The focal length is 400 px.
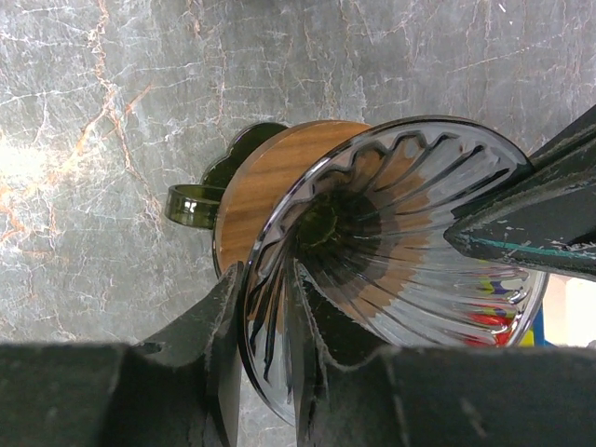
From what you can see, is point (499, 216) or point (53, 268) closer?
point (499, 216)

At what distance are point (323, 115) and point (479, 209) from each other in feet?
0.468

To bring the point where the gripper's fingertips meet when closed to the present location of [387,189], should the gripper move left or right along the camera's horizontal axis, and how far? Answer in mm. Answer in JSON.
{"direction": "right", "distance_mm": 45}

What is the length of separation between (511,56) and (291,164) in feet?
0.751

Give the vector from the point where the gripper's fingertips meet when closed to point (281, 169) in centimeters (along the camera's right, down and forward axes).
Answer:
(0.5, -3.8, 1.1)

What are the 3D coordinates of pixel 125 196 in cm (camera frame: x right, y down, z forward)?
(-10.1, -1.6, 22.9)

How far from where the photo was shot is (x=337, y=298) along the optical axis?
168mm

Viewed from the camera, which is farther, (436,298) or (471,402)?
(436,298)

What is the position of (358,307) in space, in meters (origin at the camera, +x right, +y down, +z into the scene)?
(0.024, 0.035, 0.168)

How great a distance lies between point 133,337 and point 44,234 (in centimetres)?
8.7

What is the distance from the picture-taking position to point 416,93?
279 millimetres

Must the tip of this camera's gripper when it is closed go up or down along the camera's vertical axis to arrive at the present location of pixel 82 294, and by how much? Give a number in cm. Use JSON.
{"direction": "down", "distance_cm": 2.6}

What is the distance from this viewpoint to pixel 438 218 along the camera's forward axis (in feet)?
0.503

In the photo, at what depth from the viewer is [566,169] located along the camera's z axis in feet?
0.377

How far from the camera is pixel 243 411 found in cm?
30.7

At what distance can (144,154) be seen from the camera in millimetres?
227

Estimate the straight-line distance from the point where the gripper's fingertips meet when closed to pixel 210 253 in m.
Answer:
0.119

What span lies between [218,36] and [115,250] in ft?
0.454

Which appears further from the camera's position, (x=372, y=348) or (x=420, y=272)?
(x=420, y=272)

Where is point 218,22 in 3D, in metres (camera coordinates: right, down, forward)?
(-0.044, -0.112, 0.221)

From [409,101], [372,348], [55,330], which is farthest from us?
[409,101]

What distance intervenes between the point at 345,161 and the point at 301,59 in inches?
5.50

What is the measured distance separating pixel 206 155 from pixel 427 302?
150 mm

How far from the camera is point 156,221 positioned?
0.788 feet

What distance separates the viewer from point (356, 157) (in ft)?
0.427

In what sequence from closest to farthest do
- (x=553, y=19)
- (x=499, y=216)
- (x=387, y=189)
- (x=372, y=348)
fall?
(x=372, y=348) < (x=499, y=216) < (x=387, y=189) < (x=553, y=19)

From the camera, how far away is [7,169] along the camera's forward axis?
203 mm
